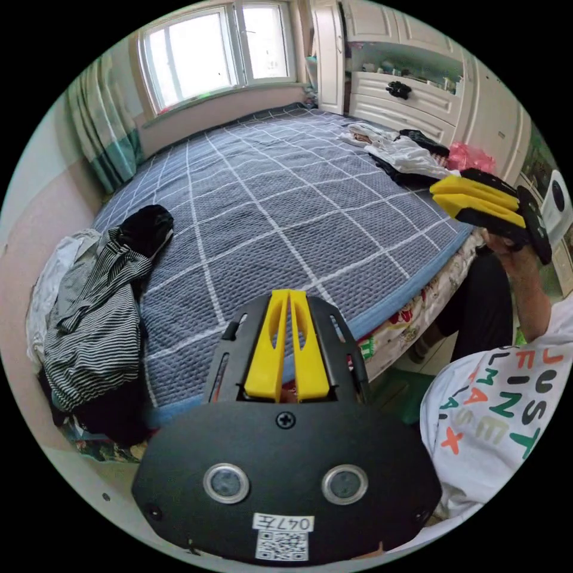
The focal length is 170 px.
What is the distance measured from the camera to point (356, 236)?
1.073 feet

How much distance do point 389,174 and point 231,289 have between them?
64.6 cm

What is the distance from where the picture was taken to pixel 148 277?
30.7 centimetres

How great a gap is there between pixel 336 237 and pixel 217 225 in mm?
276

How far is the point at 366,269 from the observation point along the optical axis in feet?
0.941

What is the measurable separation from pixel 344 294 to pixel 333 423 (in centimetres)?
23.5

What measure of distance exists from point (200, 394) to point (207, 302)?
0.492 feet

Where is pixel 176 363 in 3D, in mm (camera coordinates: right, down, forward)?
(-181, 118, 218)

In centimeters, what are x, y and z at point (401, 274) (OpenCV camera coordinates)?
(21.6, -3.1, 27.8)

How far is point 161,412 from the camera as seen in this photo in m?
0.175

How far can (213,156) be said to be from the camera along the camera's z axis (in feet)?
2.030

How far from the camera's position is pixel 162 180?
0.570 m

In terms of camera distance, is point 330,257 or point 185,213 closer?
point 330,257

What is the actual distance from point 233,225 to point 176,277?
170 mm

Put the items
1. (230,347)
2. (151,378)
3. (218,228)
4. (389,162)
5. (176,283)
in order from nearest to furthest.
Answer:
(230,347) < (151,378) < (176,283) < (218,228) < (389,162)

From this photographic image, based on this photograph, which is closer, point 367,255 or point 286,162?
point 367,255

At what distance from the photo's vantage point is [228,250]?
32.2 centimetres

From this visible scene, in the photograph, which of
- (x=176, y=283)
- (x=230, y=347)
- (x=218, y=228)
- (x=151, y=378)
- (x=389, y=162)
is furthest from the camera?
(x=389, y=162)

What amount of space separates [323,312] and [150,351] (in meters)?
0.314

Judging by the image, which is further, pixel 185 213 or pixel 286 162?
pixel 286 162

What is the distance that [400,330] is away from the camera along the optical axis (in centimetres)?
24.3

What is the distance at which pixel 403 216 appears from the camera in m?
0.363

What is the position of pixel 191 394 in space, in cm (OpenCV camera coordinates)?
(-14.6, 15.5, 19.7)
